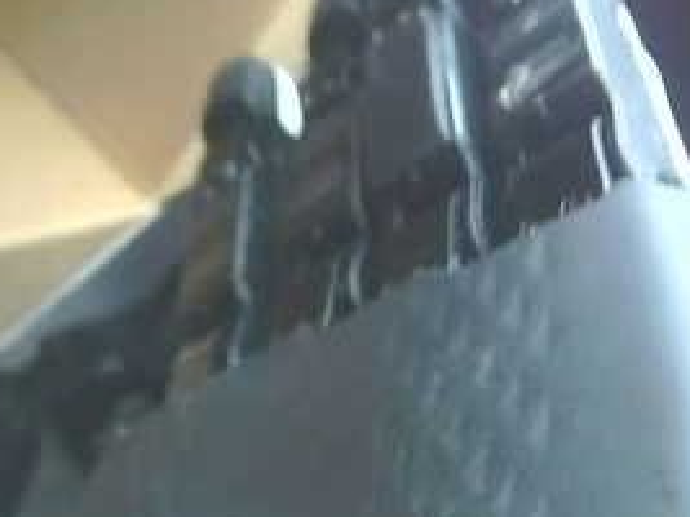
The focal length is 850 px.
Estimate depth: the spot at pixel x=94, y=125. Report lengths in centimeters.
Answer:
27.5 cm
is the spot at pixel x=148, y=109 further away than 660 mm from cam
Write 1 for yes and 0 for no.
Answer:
0
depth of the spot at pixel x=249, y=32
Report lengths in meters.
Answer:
0.247 m
